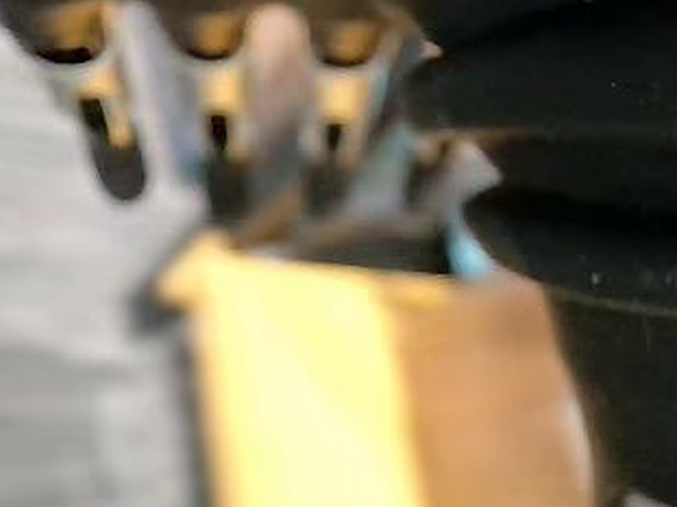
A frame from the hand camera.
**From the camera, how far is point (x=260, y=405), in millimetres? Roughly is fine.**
431 millimetres

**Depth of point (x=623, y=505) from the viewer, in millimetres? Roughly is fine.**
79 millimetres

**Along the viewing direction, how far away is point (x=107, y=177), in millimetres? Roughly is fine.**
164 millimetres

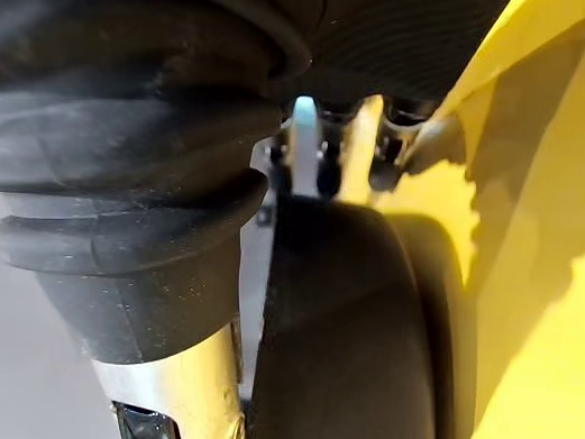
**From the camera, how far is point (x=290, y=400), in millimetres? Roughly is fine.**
98 millimetres

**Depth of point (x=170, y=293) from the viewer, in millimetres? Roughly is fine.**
61 millimetres

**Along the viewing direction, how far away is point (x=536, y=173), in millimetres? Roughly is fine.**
117 millimetres

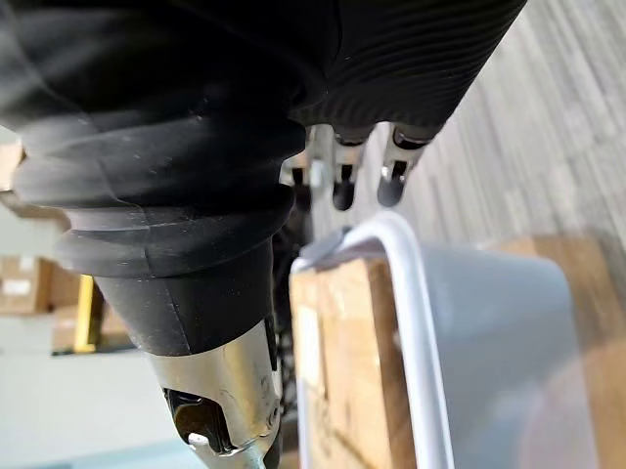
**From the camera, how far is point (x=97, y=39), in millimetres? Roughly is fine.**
36 millimetres

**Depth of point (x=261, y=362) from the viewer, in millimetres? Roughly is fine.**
80 millimetres

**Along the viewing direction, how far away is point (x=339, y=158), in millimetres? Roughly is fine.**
156 millimetres

